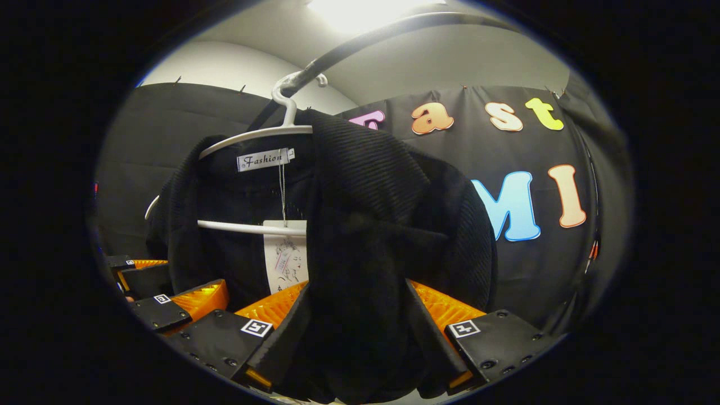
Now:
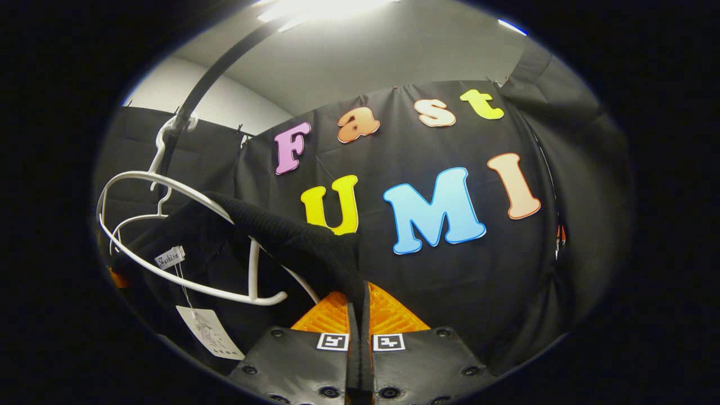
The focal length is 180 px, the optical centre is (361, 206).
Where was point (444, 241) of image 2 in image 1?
[503, 237]
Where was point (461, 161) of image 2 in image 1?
[526, 166]
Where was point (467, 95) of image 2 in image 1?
[531, 103]
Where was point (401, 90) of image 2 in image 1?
[471, 91]
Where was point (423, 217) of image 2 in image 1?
[489, 213]
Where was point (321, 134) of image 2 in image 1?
[395, 124]
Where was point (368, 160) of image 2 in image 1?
[442, 153]
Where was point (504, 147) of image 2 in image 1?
[563, 158]
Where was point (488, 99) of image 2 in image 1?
[550, 109]
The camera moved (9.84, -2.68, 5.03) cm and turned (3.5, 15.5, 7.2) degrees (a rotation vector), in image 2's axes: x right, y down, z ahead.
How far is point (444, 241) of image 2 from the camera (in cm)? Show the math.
Same point in image 1: (503, 237)
Lens distortion: too large to triangulate
Depth by eye ≈ 58.3 cm
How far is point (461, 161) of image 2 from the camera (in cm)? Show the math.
Same point in image 1: (526, 166)
Lens distortion: too large to triangulate
Depth by eye ≈ 60.2 cm
